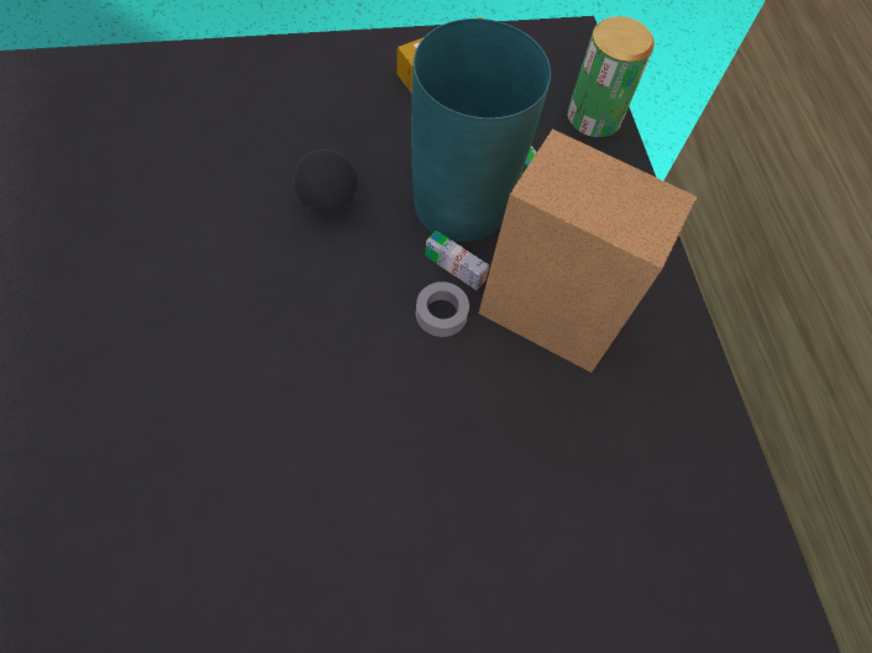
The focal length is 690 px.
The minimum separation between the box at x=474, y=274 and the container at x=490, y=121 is 0.010 m.
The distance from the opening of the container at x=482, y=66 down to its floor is 0.189 m.
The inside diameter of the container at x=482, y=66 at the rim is 0.116 m.
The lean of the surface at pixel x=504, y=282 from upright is 0°.
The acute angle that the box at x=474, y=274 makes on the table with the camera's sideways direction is 37°.
